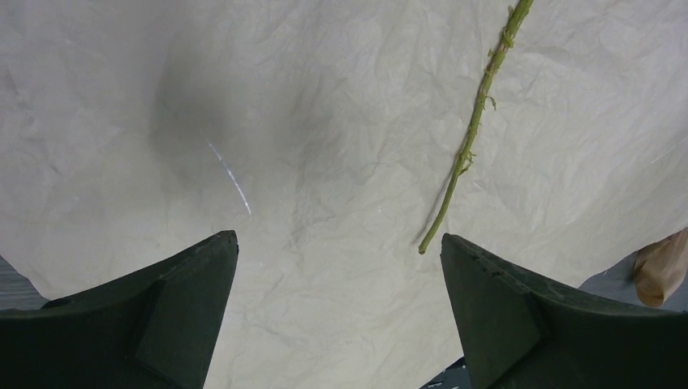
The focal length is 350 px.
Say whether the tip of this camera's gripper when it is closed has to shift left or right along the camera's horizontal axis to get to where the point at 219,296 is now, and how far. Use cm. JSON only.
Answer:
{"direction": "left", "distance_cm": 4.3}

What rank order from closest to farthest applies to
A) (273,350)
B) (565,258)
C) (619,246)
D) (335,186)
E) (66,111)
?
(66,111) < (335,186) < (273,350) < (565,258) < (619,246)

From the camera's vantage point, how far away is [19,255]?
0.503 ft

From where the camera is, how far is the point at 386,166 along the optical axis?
0.219 m

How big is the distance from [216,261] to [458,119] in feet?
0.579

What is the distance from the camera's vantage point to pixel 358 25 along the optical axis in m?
0.178

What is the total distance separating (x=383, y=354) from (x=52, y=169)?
0.842ft

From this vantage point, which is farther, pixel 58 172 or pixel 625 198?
pixel 625 198

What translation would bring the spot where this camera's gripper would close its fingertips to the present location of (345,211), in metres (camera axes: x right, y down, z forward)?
(0.004, -0.008, 0.070)

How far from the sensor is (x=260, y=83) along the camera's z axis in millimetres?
169

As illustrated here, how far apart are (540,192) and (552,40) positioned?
12.3cm

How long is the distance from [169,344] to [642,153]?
43.5cm

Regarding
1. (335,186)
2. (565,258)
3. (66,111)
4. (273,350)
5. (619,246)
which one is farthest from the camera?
(619,246)

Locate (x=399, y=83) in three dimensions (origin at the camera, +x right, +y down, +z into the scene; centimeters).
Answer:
(3.2, -6.4, 20.1)

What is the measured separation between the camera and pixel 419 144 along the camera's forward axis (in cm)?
22.4

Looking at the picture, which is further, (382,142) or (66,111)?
(382,142)

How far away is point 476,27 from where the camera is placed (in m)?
0.208

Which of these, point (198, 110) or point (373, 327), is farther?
point (373, 327)

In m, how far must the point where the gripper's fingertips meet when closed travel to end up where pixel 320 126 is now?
0.070

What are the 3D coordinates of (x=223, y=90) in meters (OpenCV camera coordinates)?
(-0.056, -0.049, 0.163)

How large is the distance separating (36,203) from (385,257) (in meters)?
0.195

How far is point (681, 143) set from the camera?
37.2 cm

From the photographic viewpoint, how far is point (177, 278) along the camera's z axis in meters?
0.095

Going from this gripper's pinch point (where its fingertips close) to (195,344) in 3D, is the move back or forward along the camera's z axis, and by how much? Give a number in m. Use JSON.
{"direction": "back", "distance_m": 0.042}

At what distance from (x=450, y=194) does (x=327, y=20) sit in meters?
0.143

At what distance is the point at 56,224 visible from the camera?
0.155 metres

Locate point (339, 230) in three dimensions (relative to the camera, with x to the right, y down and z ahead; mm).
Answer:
(-3, 23, 223)
